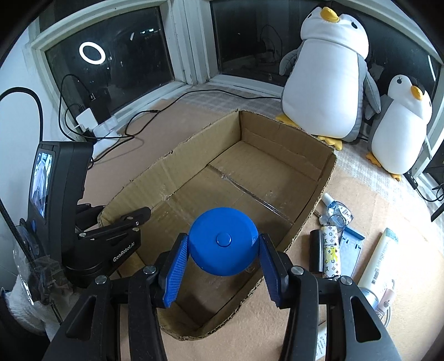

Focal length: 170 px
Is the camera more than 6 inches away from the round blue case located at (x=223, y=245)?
No.
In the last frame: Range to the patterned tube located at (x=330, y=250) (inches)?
6.5 inches.
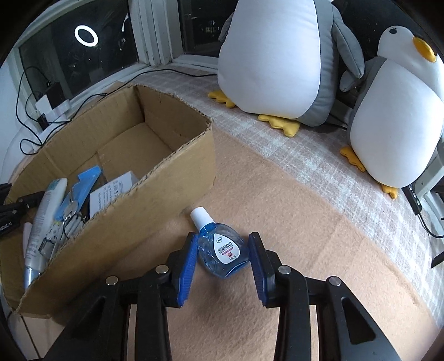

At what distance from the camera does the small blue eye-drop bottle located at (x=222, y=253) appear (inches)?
4.1 inches.
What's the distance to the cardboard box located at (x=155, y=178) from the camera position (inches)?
3.3 inches.
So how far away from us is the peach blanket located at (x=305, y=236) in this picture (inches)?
5.0 inches.
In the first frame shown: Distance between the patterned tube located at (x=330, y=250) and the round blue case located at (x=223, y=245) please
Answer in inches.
5.6 inches.
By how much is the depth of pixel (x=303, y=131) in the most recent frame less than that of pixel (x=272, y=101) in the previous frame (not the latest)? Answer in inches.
7.5 inches.
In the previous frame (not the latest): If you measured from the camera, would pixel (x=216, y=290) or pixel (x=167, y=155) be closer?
Pixel (x=216, y=290).
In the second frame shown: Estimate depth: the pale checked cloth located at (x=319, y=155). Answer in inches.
7.0 inches.
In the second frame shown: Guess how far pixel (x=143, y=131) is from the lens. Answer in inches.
7.8 inches.
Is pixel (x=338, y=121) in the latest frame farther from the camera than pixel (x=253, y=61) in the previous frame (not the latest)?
No.
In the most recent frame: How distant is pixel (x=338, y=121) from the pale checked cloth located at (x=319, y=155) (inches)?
4.3 inches.
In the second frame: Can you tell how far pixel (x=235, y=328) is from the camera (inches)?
3.6 inches.
